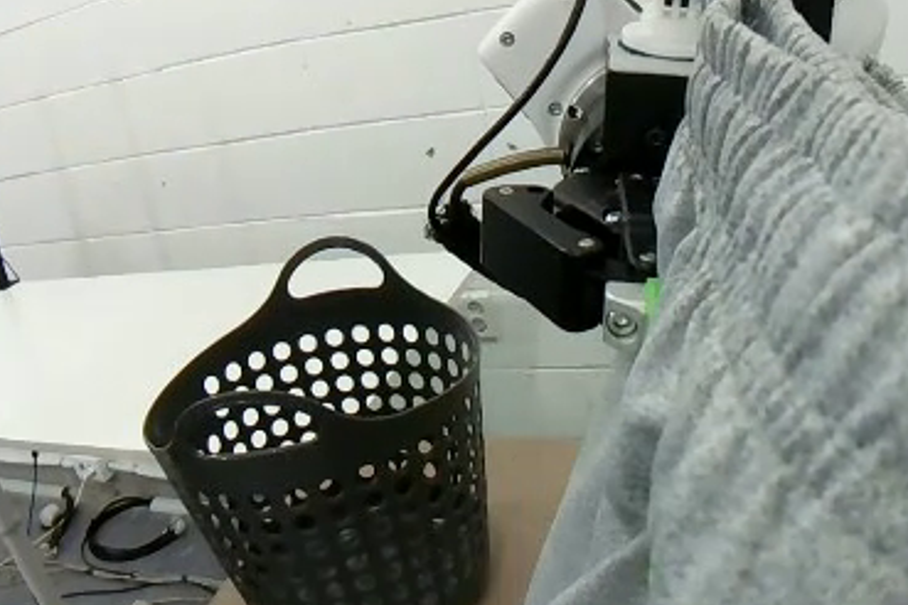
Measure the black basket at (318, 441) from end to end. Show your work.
Actual span ≈ 23.9 cm
Edges: (237, 581), (476, 336)
Span in the image = √((476 − 237)² + (581 − 336)²) = 342 px
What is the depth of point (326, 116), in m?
1.80
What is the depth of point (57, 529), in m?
2.06
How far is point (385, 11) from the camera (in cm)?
169.7
